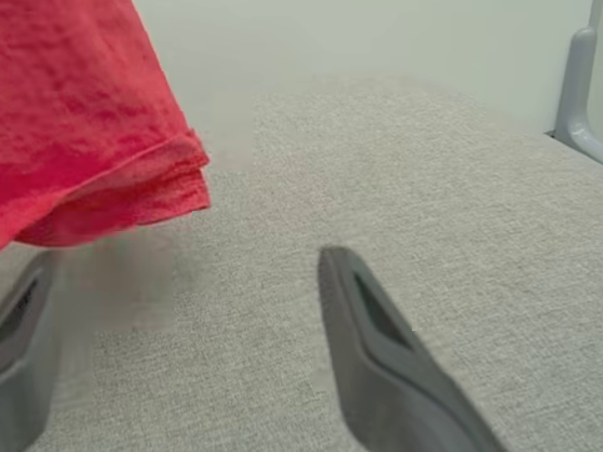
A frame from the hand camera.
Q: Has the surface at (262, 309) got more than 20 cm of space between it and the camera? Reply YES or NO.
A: YES
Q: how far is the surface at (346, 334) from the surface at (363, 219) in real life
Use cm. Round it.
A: 26 cm
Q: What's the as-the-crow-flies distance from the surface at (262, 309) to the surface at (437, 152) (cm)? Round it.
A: 19 cm
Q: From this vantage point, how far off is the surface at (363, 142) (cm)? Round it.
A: 44 cm
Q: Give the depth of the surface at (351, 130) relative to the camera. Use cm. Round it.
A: 45 cm
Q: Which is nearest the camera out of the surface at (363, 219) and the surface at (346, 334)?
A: the surface at (346, 334)
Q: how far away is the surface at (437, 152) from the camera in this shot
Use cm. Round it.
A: 42 cm
